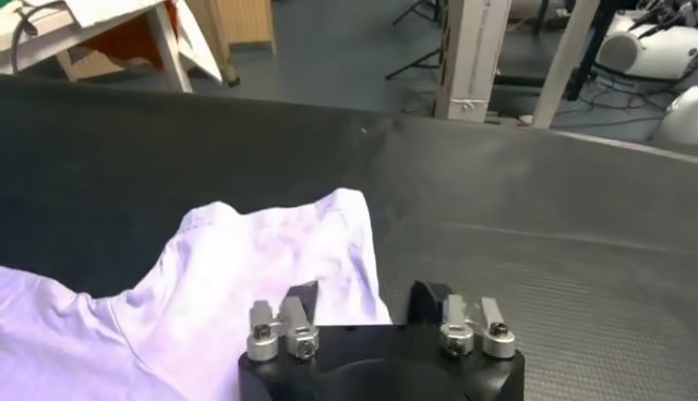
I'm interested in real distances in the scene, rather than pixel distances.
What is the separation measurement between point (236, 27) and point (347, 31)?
0.882 metres

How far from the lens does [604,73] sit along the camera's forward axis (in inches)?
84.62

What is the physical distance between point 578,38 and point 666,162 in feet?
3.141

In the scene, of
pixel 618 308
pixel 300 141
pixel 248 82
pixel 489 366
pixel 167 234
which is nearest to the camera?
pixel 489 366

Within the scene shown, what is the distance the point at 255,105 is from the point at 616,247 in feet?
1.163

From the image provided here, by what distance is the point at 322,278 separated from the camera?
0.248 meters

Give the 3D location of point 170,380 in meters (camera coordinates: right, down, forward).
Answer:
(-0.097, 0.094, 0.191)

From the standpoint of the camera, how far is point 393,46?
253.4 cm

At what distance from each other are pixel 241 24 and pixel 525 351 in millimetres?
2555

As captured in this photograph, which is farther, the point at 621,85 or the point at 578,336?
the point at 621,85

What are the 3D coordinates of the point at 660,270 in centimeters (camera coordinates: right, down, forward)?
(20.4, 4.3, 23.5)

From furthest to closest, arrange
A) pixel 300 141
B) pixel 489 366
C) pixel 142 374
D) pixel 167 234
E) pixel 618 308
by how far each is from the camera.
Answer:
pixel 300 141
pixel 167 234
pixel 618 308
pixel 142 374
pixel 489 366

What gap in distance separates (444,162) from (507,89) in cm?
209.7

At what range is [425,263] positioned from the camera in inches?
9.56

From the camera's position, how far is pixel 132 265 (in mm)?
248

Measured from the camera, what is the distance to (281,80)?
2198 mm

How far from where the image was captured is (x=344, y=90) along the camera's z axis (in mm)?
2091

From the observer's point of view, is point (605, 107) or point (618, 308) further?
point (605, 107)

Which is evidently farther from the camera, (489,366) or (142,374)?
(142,374)

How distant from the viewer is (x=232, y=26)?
7.509ft

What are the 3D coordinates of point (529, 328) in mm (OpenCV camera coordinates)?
(105, 72, 209)

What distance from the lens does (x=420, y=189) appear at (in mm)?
294

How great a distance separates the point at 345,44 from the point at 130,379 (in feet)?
8.861
